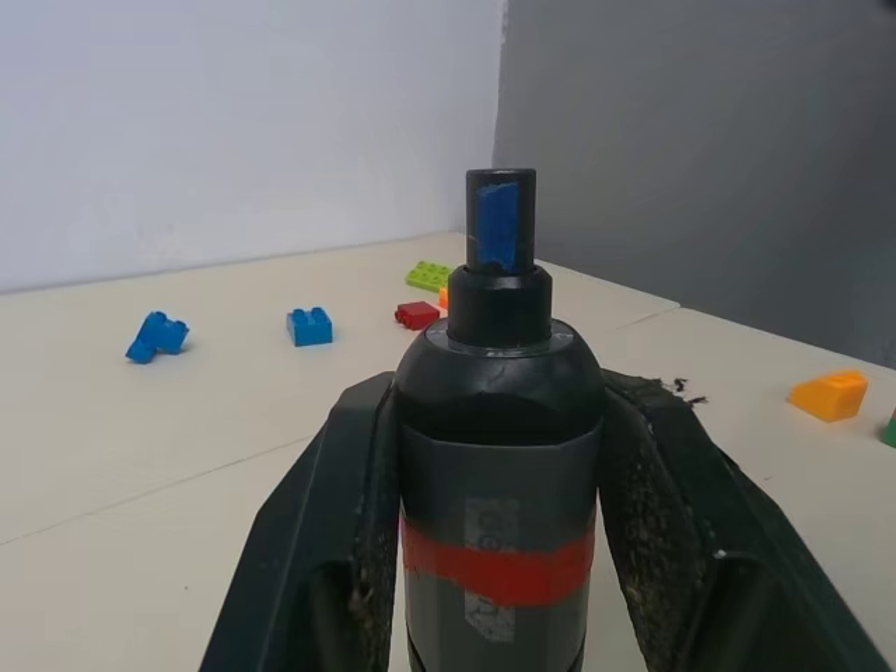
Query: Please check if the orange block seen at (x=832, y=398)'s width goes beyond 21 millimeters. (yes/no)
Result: Yes
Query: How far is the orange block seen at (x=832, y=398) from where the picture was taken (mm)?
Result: 384 millimeters
